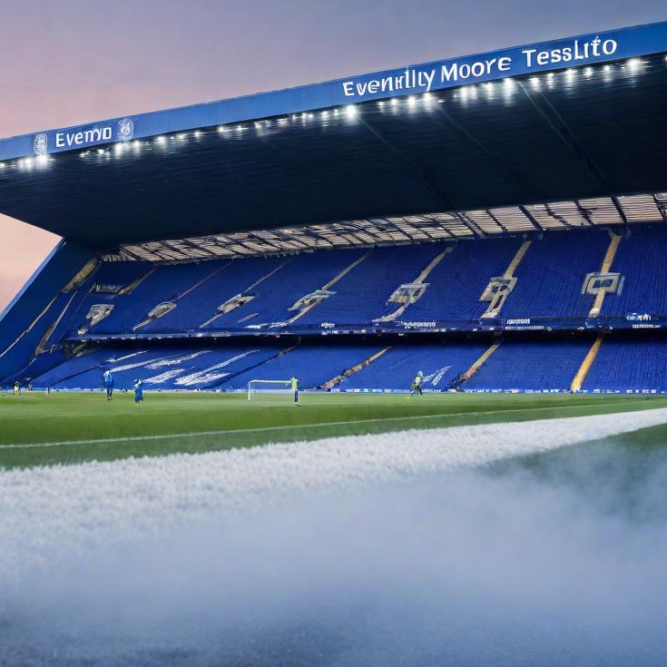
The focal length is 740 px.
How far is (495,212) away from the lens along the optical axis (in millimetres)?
40154

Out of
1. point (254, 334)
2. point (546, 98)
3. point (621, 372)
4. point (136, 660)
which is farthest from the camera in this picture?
point (254, 334)

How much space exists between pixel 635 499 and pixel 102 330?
146ft

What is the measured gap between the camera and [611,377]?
107ft

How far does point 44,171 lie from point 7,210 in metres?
7.42

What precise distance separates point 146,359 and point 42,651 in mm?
42974

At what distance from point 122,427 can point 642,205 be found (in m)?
35.0

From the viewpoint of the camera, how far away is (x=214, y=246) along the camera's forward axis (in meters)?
48.8

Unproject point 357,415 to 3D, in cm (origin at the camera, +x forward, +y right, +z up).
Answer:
(1242, 40, -138)

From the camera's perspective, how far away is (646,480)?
4.60 metres

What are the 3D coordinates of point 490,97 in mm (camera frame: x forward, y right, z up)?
(27377, 5620, 8430)

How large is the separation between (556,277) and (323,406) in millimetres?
25219

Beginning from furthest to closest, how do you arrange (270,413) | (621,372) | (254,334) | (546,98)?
(254,334), (621,372), (546,98), (270,413)

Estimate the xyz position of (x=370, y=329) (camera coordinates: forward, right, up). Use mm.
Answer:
(38879, 1935, 167)

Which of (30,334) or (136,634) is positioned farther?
(30,334)

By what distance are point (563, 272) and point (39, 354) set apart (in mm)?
31546

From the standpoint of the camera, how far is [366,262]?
45.0 meters

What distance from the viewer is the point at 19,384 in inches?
1696

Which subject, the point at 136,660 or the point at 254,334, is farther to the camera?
the point at 254,334

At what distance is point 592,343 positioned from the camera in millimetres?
36520

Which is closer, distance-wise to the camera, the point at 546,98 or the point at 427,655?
the point at 427,655

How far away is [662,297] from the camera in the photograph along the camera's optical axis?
34787 millimetres

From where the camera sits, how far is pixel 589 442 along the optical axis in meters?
7.42
